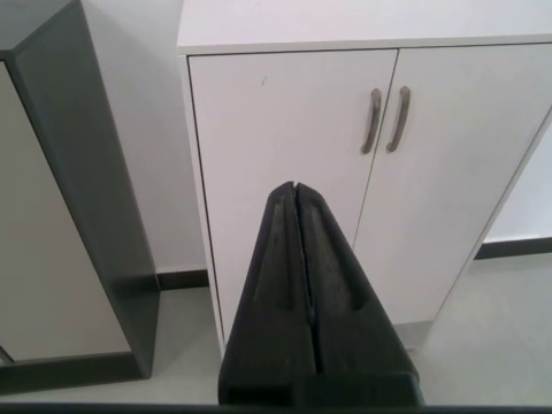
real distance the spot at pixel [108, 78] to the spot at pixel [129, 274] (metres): 0.36
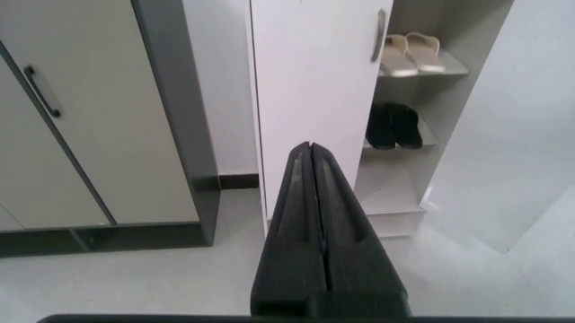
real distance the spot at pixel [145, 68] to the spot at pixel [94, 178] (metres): 0.33
